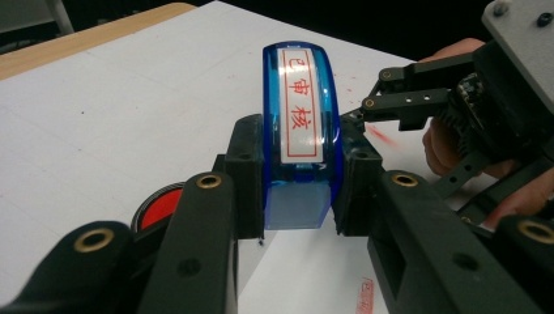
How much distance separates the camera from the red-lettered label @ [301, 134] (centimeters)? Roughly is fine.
~9 centimeters
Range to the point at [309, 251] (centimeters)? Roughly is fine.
~20 centimeters
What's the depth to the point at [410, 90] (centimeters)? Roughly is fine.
~18 centimeters
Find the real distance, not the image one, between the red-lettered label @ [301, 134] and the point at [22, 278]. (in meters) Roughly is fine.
~0.20 meters
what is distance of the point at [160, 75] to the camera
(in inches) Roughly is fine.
~13 inches
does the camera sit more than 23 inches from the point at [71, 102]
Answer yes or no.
no
